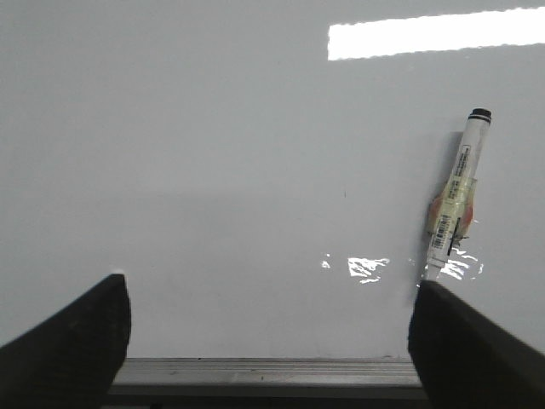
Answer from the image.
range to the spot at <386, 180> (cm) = 32.6
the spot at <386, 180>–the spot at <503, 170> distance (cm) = 8.8
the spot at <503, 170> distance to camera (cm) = 32.2
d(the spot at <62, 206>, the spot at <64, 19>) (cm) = 15.9
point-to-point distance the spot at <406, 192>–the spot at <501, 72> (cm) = 11.9
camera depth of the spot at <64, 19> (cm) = 35.8
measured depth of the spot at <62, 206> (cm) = 34.1
